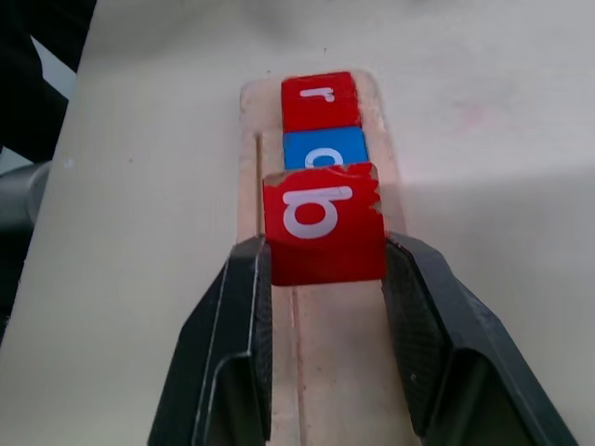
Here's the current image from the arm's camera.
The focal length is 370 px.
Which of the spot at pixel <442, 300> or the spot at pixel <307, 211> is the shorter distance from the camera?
spot at pixel <442, 300>

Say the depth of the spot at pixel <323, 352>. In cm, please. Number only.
11.7

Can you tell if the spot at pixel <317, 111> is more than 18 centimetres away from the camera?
No

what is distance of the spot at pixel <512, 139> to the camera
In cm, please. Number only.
15.4

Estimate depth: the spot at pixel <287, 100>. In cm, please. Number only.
13.7

